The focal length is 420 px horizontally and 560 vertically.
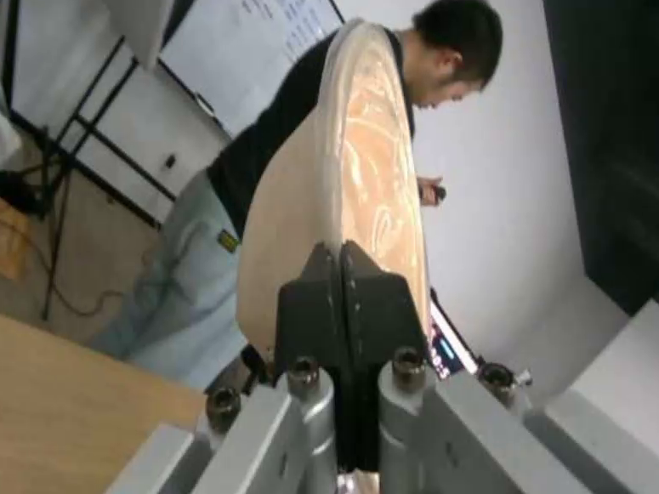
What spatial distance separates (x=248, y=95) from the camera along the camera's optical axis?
248.1 centimetres

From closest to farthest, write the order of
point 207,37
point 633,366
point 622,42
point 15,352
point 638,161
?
point 15,352
point 207,37
point 622,42
point 638,161
point 633,366

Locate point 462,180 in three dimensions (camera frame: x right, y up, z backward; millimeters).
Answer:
(1155, 437, -3731)

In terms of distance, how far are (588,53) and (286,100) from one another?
3481 mm

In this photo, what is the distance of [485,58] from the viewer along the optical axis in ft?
3.462

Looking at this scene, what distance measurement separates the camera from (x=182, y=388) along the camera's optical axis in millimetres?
794

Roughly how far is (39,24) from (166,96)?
2.429 feet

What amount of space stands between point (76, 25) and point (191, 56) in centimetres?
72.9

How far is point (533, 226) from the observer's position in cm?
447.6

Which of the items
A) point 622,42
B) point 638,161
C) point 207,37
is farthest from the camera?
point 638,161

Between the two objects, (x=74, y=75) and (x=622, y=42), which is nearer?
(x=74, y=75)

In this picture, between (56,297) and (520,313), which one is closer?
(56,297)

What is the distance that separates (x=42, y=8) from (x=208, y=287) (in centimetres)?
206.0

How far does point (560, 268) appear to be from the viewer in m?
5.078

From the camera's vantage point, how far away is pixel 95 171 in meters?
2.520

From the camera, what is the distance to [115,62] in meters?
2.347

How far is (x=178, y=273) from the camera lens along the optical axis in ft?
3.504

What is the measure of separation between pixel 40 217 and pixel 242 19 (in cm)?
128.8

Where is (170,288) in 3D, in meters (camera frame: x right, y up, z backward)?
(-0.433, -0.085, -1.104)

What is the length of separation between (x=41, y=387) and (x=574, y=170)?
470.5 centimetres

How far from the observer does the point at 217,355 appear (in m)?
1.114

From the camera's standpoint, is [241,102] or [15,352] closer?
[15,352]

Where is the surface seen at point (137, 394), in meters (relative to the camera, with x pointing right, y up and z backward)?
(-0.322, -0.186, -0.678)
